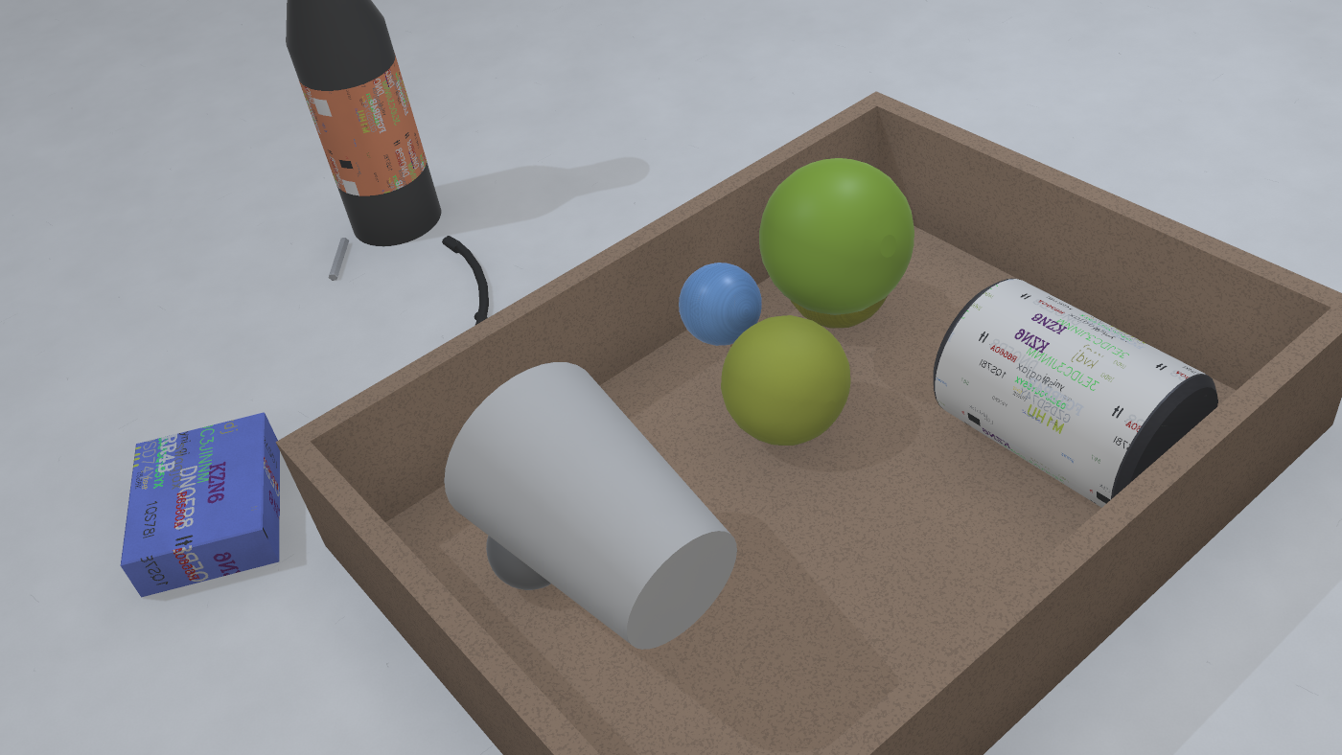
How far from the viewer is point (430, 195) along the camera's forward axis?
2.690 feet

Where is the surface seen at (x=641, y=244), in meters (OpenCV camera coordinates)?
(-0.015, -0.070, 0.658)

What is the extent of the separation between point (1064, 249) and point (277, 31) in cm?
72.4

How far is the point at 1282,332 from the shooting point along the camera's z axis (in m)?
0.59

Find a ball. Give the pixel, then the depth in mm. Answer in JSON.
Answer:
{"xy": [719, 303], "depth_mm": 624}

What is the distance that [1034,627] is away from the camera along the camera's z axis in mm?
472

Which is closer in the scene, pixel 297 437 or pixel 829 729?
pixel 829 729

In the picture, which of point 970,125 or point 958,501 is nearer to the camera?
point 958,501

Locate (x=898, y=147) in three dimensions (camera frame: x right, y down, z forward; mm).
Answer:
(134, -135, 735)

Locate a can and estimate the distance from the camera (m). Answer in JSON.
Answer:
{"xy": [1066, 388], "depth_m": 0.552}

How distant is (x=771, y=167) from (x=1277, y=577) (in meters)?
0.33

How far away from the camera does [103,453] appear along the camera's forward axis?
0.70 metres

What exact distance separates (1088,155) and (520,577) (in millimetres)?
468

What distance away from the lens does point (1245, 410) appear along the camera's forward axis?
0.52 m

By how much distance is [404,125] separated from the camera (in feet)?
2.56

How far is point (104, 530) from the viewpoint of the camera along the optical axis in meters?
0.66

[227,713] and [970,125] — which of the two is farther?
[970,125]

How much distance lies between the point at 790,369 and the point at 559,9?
564 millimetres

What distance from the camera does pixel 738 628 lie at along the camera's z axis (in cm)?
55.9
